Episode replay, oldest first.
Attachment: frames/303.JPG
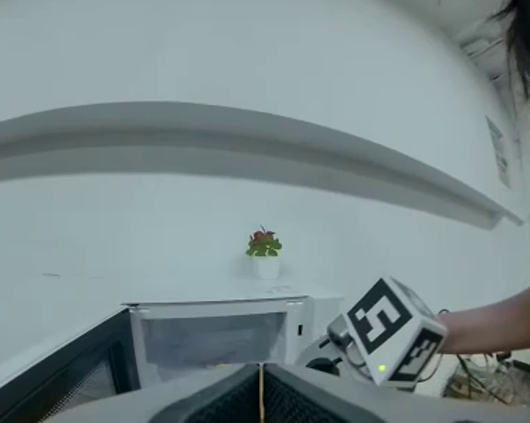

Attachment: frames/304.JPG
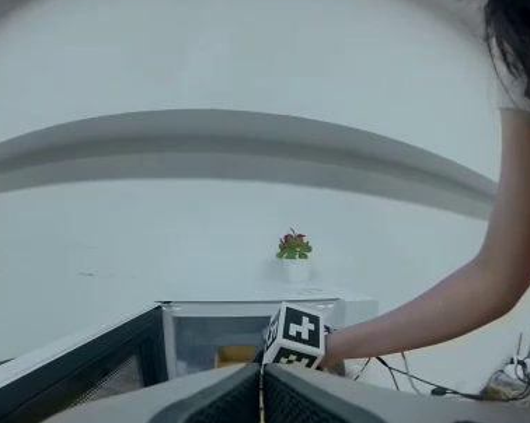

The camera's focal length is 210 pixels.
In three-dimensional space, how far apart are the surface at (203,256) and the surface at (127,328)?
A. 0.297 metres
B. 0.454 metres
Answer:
B.
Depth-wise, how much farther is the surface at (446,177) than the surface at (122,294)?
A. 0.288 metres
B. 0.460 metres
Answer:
A.
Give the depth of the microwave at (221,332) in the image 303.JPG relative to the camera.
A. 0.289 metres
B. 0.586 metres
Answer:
B.
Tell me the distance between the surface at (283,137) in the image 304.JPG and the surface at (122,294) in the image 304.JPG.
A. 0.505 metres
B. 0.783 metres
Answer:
B.
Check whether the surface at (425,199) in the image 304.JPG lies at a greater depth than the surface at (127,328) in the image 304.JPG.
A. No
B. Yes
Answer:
B.
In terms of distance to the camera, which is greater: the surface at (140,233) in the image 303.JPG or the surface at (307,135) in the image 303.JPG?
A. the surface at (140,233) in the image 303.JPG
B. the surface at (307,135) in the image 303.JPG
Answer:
B.
